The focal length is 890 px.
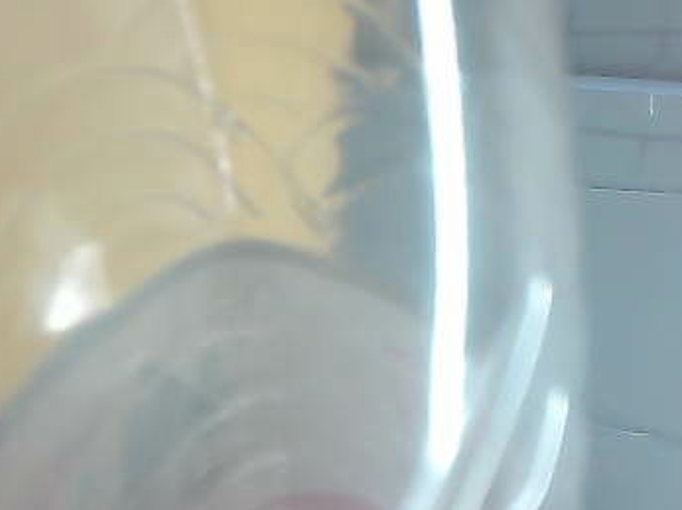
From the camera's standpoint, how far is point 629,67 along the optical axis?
5.208ft

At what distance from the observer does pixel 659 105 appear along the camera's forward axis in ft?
5.173

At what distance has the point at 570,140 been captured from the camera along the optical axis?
1615 millimetres

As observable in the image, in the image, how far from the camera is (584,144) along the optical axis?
161.2 cm

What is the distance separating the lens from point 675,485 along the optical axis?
1592 mm

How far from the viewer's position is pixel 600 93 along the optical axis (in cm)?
160.2

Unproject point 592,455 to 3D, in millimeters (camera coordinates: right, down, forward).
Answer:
(454, 363, 1624)

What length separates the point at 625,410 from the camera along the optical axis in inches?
63.32

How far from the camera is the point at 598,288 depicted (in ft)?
5.289

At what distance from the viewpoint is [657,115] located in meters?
1.578
